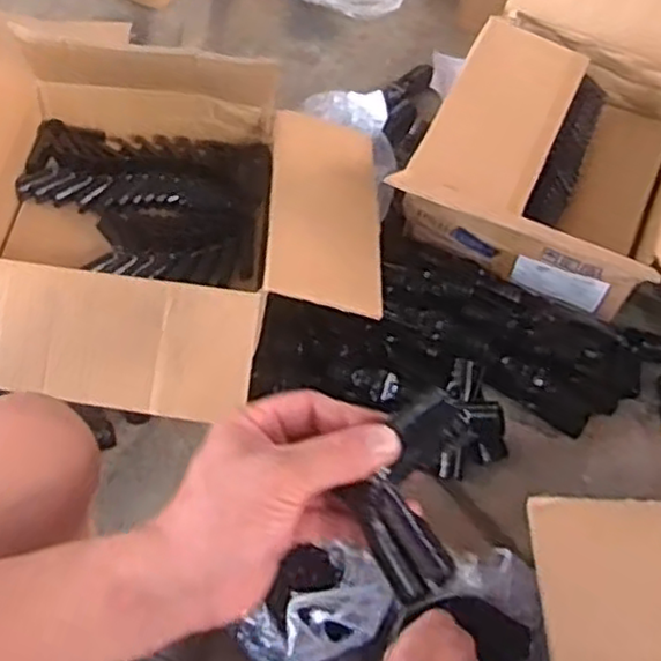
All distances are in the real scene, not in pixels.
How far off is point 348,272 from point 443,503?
270 mm

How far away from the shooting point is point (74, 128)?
37.76 inches

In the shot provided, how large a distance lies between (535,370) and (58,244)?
0.580 meters

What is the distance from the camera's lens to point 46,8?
1.153 meters

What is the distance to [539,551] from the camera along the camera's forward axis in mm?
763

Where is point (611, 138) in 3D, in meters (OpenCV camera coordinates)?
(0.362, -0.259, 1.043)

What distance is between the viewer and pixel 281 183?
857mm

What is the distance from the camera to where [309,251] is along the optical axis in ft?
2.754

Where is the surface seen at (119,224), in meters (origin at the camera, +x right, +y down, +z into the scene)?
(-0.256, -0.130, 0.908)

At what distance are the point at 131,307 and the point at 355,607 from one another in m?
0.361

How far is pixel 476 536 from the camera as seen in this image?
0.862m

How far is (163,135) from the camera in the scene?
0.975 m

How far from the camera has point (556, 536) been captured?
2.466 feet

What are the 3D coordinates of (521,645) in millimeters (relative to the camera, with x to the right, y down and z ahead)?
(175, 291, 836)

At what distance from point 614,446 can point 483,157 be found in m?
0.351

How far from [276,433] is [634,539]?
407 mm

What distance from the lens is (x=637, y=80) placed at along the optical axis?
1.052 m
